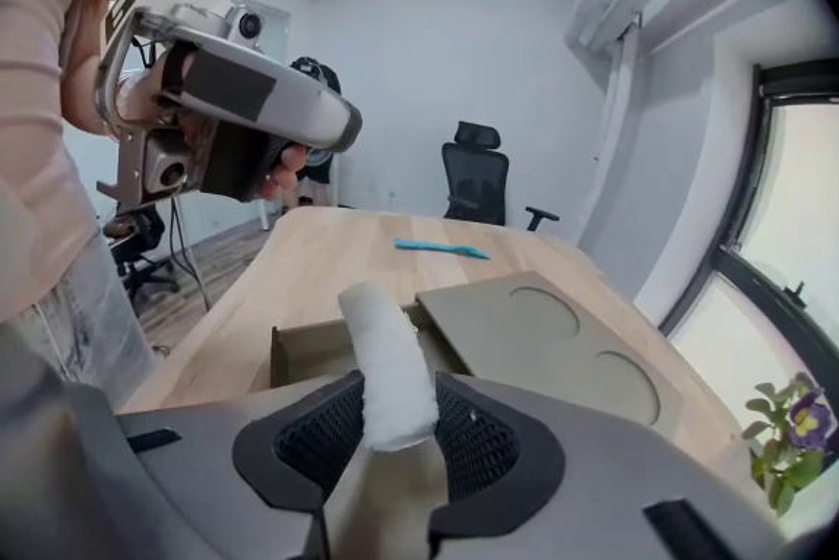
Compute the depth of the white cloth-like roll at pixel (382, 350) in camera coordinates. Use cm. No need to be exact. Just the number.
11
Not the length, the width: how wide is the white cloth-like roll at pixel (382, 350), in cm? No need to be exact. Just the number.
3
